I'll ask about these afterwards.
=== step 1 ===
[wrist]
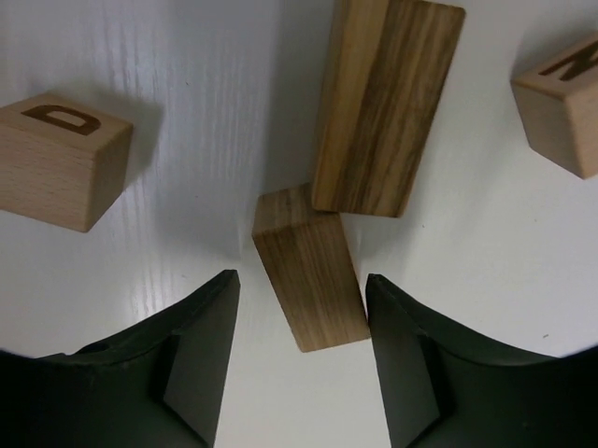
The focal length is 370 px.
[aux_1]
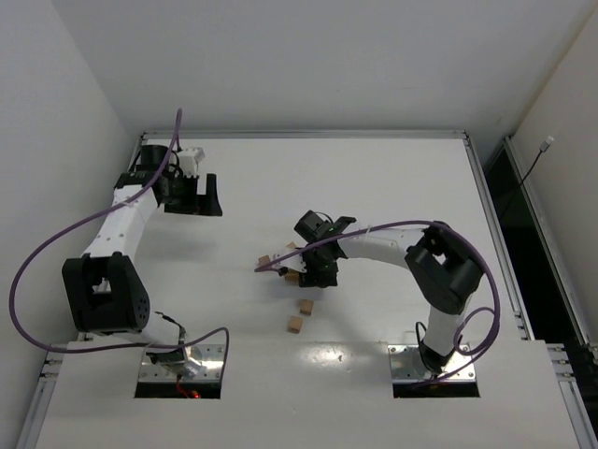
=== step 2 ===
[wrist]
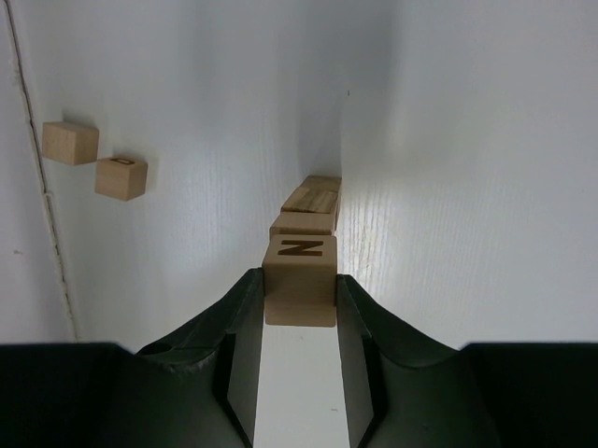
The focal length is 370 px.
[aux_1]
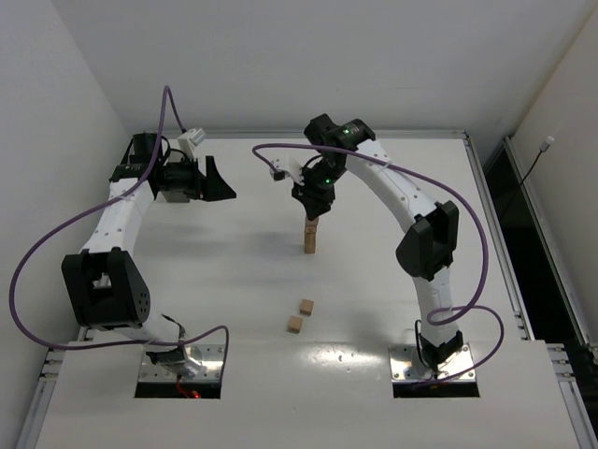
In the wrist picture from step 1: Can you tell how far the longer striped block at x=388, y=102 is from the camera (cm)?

9.9 centimeters

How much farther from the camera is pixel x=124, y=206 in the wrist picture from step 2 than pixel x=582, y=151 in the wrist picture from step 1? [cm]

23.7 centimeters

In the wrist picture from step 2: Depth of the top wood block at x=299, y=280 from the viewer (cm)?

14.4 centimeters

